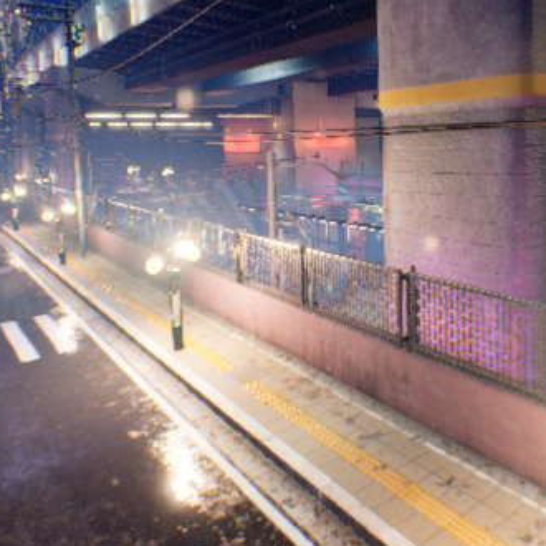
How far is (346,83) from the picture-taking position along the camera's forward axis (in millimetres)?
40250

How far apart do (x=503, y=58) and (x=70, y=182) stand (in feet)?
104

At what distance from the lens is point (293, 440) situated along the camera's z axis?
7981 mm

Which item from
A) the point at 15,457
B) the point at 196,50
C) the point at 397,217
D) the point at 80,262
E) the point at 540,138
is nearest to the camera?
the point at 540,138

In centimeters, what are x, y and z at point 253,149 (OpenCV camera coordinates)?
(-159, -1134, 4690)

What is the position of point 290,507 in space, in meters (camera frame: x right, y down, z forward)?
(0.26, 2.73, 6.99)

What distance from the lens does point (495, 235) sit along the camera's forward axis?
320 inches

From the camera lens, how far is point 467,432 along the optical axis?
7.31m

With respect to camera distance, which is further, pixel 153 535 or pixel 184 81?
pixel 184 81

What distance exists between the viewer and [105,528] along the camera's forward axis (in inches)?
275

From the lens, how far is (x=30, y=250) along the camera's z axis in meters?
23.6

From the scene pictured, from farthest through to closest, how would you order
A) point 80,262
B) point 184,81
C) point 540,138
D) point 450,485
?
point 184,81
point 80,262
point 540,138
point 450,485

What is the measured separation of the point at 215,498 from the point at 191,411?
2.33 metres

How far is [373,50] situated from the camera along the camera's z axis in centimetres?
2224

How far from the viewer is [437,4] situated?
26.3 feet

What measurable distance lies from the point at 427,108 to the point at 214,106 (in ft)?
106

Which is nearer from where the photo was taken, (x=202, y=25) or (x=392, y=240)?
(x=392, y=240)

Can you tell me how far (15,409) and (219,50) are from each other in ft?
57.2

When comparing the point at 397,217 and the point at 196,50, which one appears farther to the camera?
the point at 196,50

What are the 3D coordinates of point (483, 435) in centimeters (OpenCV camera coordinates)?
(277, 205, 708)

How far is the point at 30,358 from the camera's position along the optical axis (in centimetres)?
1230

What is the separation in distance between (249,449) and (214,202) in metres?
36.1

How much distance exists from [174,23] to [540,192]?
19.4 metres
